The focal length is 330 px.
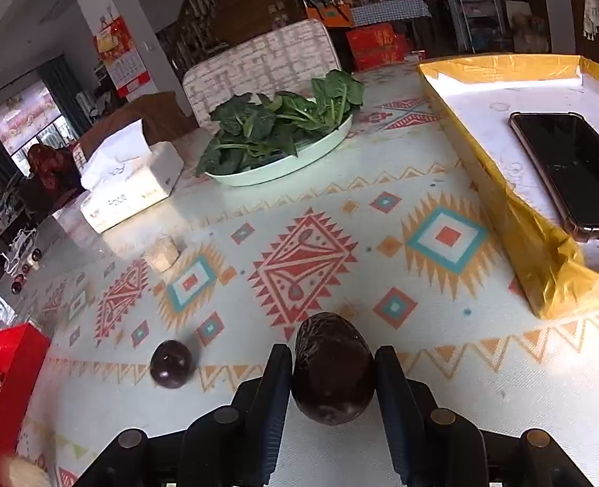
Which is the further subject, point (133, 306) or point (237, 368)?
point (133, 306)

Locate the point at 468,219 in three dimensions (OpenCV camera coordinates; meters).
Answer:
(0.103, -0.016, 0.179)

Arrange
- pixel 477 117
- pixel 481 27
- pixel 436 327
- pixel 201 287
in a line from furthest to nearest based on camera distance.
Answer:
1. pixel 481 27
2. pixel 477 117
3. pixel 201 287
4. pixel 436 327

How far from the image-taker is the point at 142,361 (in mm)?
197

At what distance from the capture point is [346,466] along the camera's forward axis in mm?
107

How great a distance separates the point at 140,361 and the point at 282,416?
0.152 meters

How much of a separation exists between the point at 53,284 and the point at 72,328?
7.17 inches

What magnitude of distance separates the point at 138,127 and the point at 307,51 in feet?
1.763

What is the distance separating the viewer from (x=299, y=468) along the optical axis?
11.4 centimetres

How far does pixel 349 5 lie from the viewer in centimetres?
209.4

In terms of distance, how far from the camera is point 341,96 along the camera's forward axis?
0.909ft

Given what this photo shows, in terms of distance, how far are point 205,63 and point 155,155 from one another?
0.533 metres

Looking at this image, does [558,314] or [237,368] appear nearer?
[558,314]

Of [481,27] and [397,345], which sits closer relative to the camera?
[397,345]

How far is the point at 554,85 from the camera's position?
0.266 meters

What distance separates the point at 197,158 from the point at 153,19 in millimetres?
4100

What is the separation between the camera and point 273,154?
0.924 feet

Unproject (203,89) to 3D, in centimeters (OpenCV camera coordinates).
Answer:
(-26.5, -41.9, 78.5)

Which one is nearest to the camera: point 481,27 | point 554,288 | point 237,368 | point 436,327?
point 554,288

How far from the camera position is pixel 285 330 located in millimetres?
172

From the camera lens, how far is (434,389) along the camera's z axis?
11.8 centimetres

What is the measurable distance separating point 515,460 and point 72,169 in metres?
4.141

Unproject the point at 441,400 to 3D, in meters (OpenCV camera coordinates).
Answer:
(0.058, 0.064, 0.113)
